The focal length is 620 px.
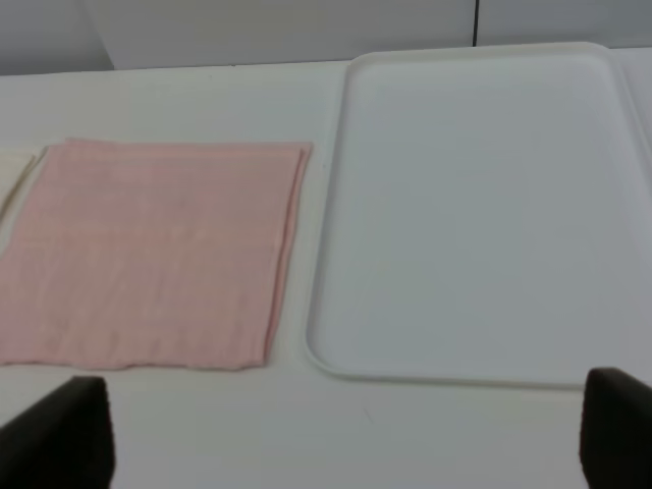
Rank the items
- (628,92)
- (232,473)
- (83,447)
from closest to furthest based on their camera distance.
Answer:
(83,447)
(232,473)
(628,92)

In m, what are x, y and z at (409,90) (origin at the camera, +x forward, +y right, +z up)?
(0.623, 0.080, 0.157)

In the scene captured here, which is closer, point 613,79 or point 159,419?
point 159,419

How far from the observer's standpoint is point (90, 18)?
665 mm

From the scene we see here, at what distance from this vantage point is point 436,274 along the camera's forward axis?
1.557 ft

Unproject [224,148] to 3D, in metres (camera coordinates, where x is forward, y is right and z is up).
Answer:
(0.586, -0.098, 0.093)

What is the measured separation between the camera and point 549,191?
1.707 feet

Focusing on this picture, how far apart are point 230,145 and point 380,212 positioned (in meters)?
0.166

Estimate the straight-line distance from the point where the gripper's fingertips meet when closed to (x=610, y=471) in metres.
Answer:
0.049

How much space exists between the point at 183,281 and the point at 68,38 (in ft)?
1.218

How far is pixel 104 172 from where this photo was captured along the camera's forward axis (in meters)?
0.575

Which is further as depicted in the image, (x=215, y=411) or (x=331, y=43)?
(x=331, y=43)

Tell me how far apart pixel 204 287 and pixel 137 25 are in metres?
0.337

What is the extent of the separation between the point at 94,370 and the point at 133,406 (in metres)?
0.046

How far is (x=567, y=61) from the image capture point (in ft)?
2.068

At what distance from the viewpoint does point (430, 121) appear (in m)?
0.589

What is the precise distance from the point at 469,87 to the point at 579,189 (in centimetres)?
16.4

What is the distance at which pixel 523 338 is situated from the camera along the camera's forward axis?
43.4cm

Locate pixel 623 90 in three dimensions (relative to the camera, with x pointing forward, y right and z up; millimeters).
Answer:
(585, 276, 146)

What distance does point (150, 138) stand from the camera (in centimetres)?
60.5

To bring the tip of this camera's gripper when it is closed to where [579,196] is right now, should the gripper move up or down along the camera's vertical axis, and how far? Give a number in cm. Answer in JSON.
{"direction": "up", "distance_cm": 7.1}

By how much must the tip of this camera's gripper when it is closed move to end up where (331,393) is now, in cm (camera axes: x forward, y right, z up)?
(30.0, 0.0, -7.0)

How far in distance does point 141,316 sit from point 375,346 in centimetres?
17.8

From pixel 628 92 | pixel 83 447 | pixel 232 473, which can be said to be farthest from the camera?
pixel 628 92

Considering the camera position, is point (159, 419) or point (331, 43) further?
point (331, 43)

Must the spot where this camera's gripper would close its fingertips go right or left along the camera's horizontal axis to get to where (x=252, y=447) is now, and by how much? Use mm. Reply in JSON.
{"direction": "left", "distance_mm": 51}

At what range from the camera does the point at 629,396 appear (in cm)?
10.3
